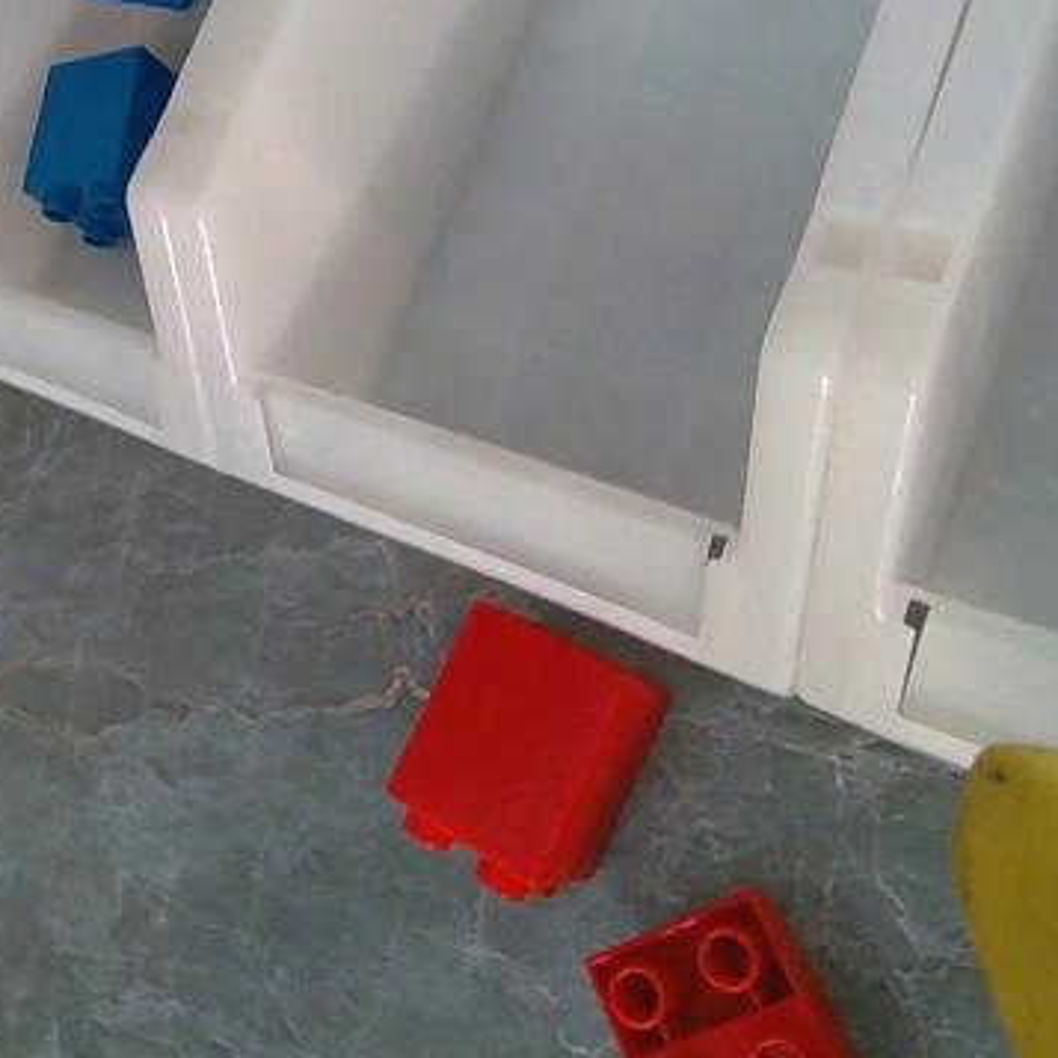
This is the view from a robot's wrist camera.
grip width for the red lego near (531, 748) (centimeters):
4.0
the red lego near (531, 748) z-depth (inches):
7.7
